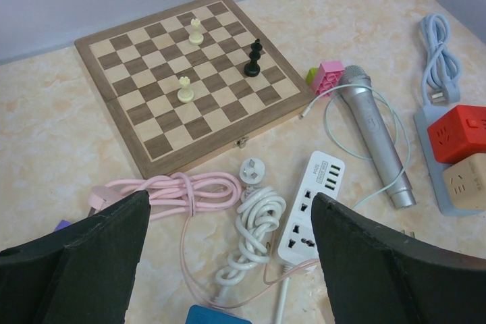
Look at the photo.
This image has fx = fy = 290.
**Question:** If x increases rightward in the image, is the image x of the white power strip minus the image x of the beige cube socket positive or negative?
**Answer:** negative

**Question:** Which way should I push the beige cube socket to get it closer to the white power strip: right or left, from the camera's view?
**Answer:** left

